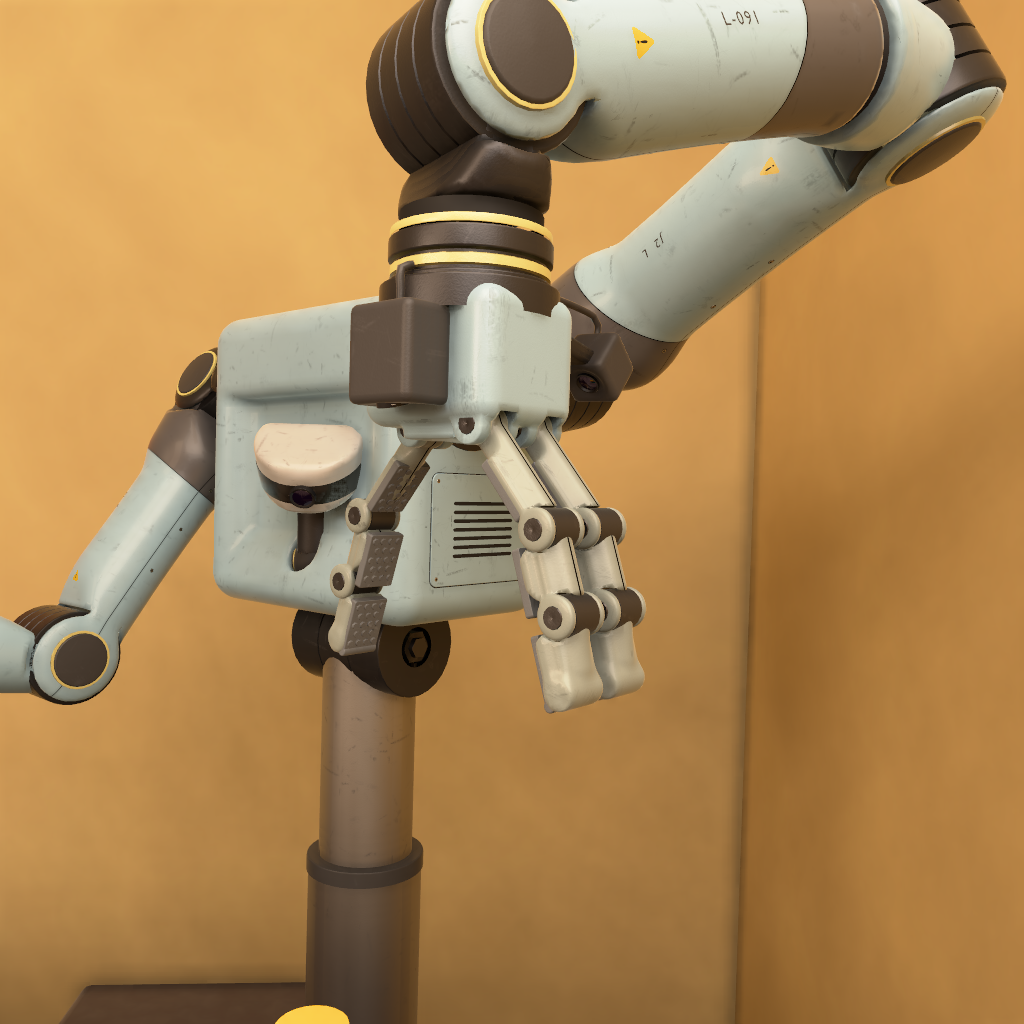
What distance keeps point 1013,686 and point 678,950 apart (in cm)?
108.4

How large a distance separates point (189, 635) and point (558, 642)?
5.046 feet

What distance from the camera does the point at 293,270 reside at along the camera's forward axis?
169.9 centimetres

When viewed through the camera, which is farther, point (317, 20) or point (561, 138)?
point (317, 20)

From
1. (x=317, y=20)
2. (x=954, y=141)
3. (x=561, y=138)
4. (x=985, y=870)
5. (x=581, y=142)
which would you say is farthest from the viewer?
(x=317, y=20)

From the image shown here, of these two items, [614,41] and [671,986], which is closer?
[614,41]

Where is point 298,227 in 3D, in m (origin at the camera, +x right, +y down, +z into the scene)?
(-0.393, -0.524, 1.697)

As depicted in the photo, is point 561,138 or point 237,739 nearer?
point 561,138

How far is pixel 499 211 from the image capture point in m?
0.33

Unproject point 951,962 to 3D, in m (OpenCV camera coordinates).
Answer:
(0.506, 0.519, 1.061)

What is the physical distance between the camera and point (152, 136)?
1.67 metres

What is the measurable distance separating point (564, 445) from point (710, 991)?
1.10 metres

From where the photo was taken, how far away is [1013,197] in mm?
982

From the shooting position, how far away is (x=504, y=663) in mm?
1748

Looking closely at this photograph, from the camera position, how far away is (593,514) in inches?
12.75

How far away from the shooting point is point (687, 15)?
0.37 metres

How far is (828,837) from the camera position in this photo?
4.587 feet

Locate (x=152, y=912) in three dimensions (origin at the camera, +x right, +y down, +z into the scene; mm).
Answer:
(-667, 743, 1709)

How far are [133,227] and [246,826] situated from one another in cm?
112.2

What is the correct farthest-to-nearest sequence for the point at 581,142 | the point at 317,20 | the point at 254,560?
the point at 317,20
the point at 254,560
the point at 581,142

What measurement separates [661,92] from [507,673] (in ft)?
4.80

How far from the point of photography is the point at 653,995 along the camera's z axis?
178.8 cm

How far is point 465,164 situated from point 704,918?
5.814ft
